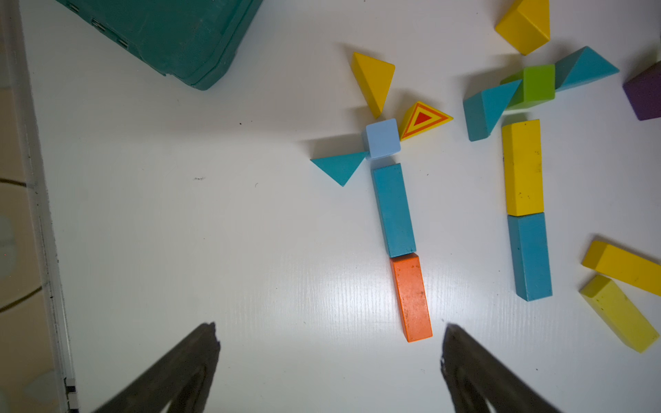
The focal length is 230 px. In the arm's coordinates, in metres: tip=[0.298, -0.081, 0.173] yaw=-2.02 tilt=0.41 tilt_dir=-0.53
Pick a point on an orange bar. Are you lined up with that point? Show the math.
Orange bar: pixel (407, 273)
Where the gripper would land: (325, 244)
Offset right in the picture ≈ 0.088 m
Offset up in the picture ≈ -0.028 m
Picture right, in the arm's axes = (cos(yaw), sin(yaw)) = (cos(-2.02), sin(-2.02)) = (-0.434, -0.901)
Picture up, in the arm's axes = (-sin(yaw), cos(yaw)) = (0.901, -0.434)
Move = offset right × picture right + offset up × picture up = 0.088 × (-0.434, -0.901) + (-0.028) × (0.901, -0.434) = (-0.063, -0.067) m
New position = tip + move = (0.298, -0.081) + (-0.063, -0.067) = (0.235, -0.148) m
Length of the move = √((-0.063)² + (-0.067)²) = 0.092 m
Lined up (within 0.02 m)? 0.092 ≥ 0.02, so no
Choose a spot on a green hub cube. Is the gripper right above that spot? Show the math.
Green hub cube: pixel (535, 91)
Where the gripper would land: (325, 244)
Offset right in the picture ≈ 0.198 m
Offset up in the picture ≈ 0.142 m
Picture right, in the arm's axes = (cos(yaw), sin(yaw)) = (cos(-2.02), sin(-2.02)) = (-0.434, -0.901)
Picture up, in the arm's axes = (-sin(yaw), cos(yaw)) = (0.901, -0.434)
Move = offset right × picture right + offset up × picture up = 0.198 × (-0.434, -0.901) + 0.142 × (0.901, -0.434) = (0.042, -0.240) m
New position = tip + move = (0.298, -0.081) + (0.042, -0.240) = (0.340, -0.321) m
Length of the move = √(0.042² + (-0.240)²) = 0.244 m
Lined up (within 0.02 m)? 0.244 ≥ 0.02, so no
